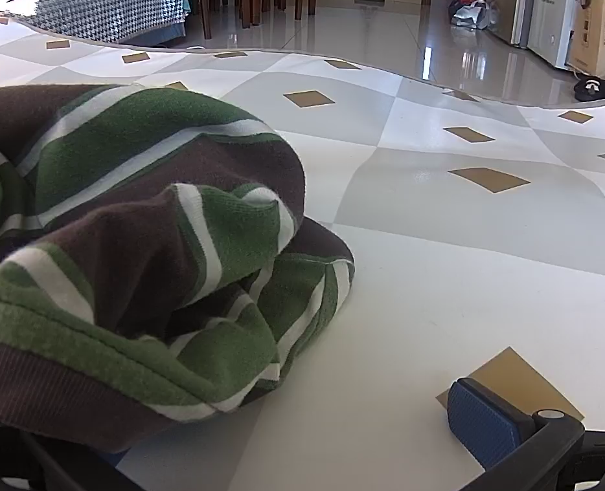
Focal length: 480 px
Which has the larger depth value, the point at column 247, row 61 or the point at column 381, row 387?
Answer: My answer is the point at column 247, row 61.
camera to the point at column 65, row 419 distance pls
Answer: 7.8cm, roughly.
Length of the straight line joining the point at column 147, row 360 and the point at column 247, row 61?
Answer: ~62.4cm
Let me know the depth of the point at column 208, row 164.
Answer: Roughly 14.9cm from the viewpoint.
Where along the depth axis is the point at column 147, row 360, counting from the camera?
Answer: I'd say 9.3cm.
